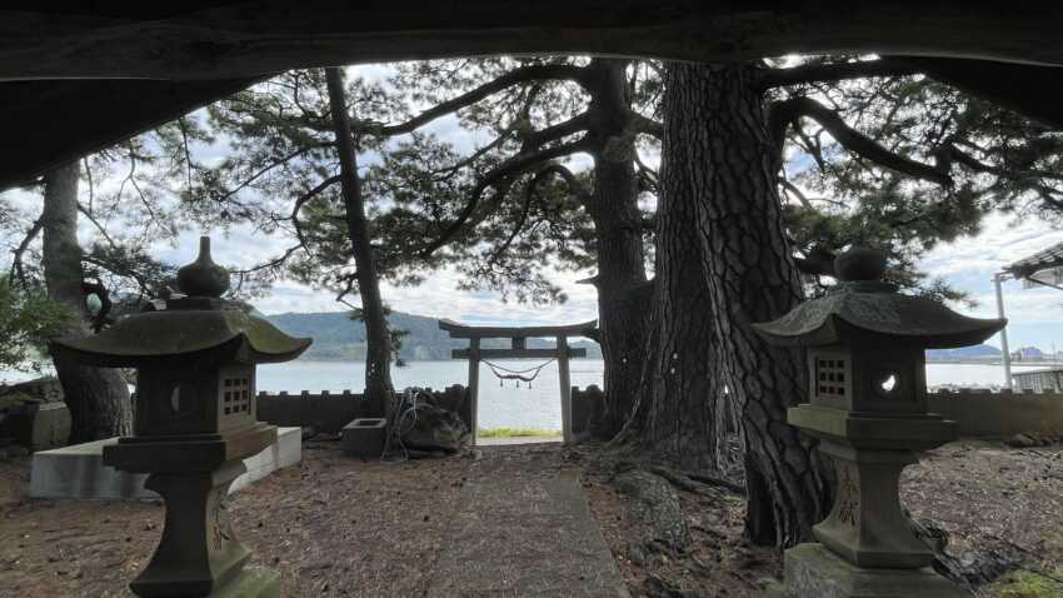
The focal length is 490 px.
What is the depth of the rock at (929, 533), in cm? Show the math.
Opposite edges: (906, 509), (946, 547)
Actual size ≈ 32.3 cm
Size in pixels = sqrt((946 - 906)^2 + (547 - 509)^2) = 55 px
Depth = focal length * actual size / size in pixels = 490 * 32.3 / 55 = 287.8 cm
